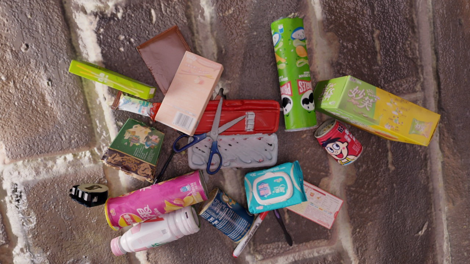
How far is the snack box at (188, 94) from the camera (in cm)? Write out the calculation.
Edges: (205, 58), (172, 128)
True size ~ 15.8 cm
Apparent size = sqrt((205 - 172)**2 + (128 - 58)**2) = 77 px
Focal length ~ 340 px
Distance = focal length * true size / apparent size = 340 * 15.8 / 77 = 69.8 cm
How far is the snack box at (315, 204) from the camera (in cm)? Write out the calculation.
Edges: (287, 206), (330, 228)
True size ~ 11.4 cm
Apparent size = sqrt((330 - 287)**2 + (228 - 206)**2) = 48 px
Distance = focal length * true size / apparent size = 340 * 11.4 / 48 = 80.8 cm
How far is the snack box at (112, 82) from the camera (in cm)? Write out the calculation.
Edges: (70, 63), (154, 94)
True size ~ 18.2 cm
Apparent size = sqrt((154 - 70)**2 + (94 - 63)**2) = 90 px
Distance = focal length * true size / apparent size = 340 * 18.2 / 90 = 68.8 cm
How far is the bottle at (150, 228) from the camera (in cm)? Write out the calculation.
Edges: (111, 248), (198, 218)
True size ~ 20.7 cm
Apparent size = sqrt((198 - 111)**2 + (248 - 218)**2) = 92 px
Distance = focal length * true size / apparent size = 340 * 20.7 / 92 = 76.5 cm
